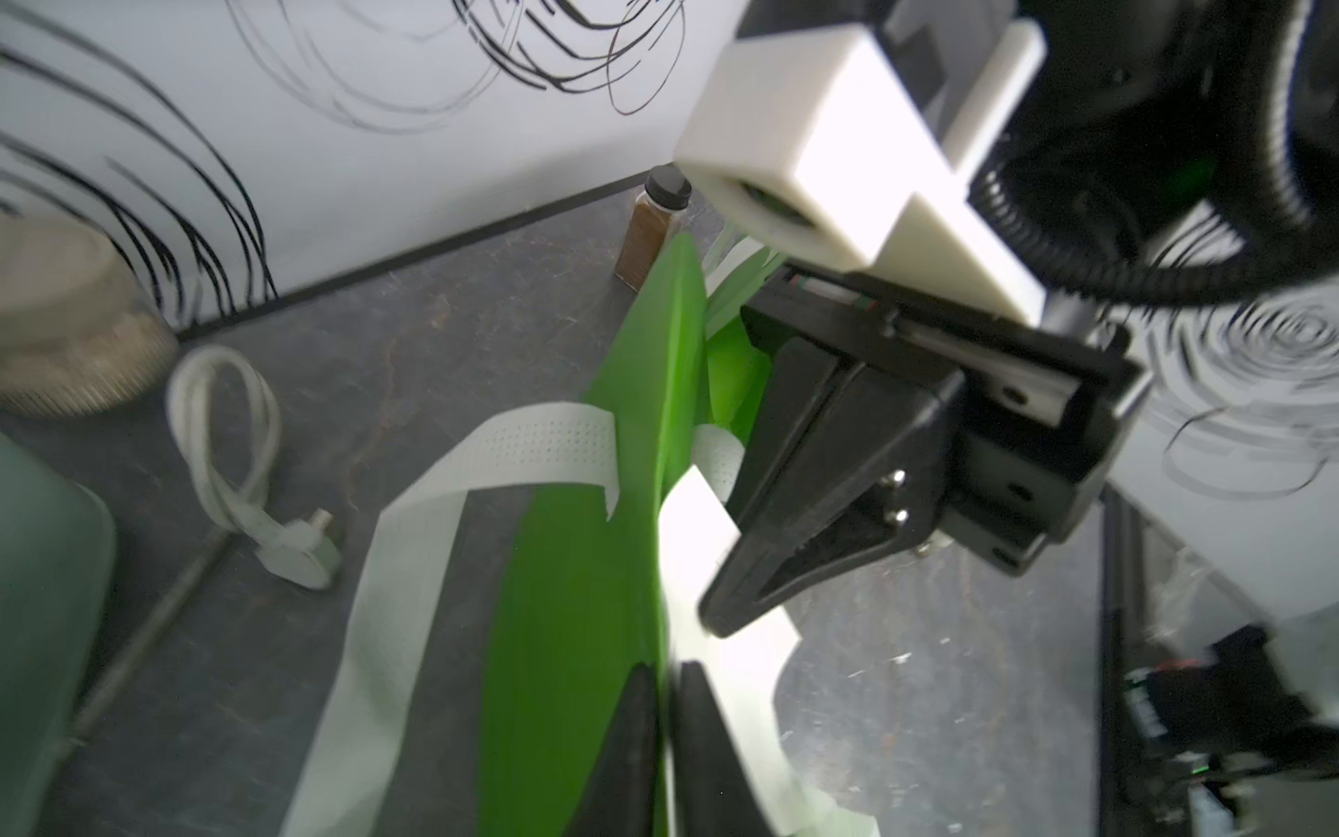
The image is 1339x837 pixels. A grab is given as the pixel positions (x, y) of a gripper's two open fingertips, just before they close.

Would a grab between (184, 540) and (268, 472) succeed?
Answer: No

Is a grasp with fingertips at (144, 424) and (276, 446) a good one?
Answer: Yes

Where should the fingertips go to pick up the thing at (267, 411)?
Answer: [[171, 518], [282, 491]]

